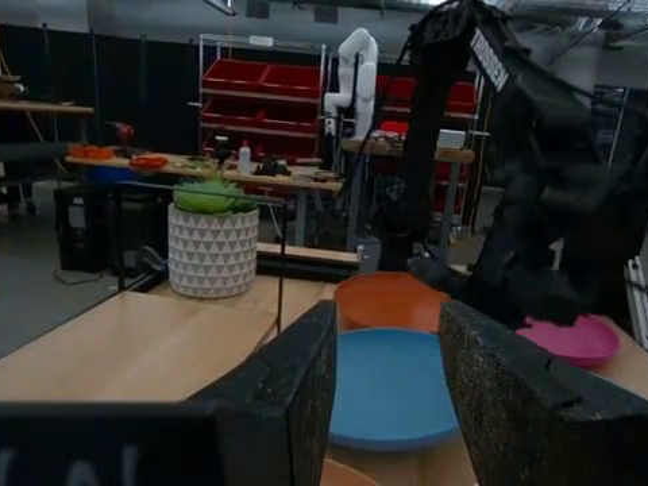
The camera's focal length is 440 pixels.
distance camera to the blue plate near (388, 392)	0.43 m.
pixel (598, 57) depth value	4.16 m.
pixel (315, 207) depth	3.16 m.
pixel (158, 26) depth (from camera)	4.19 m.
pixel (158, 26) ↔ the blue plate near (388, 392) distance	4.62 m.
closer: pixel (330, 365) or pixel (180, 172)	Pixel (330, 365).
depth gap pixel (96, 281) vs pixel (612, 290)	2.18 m.
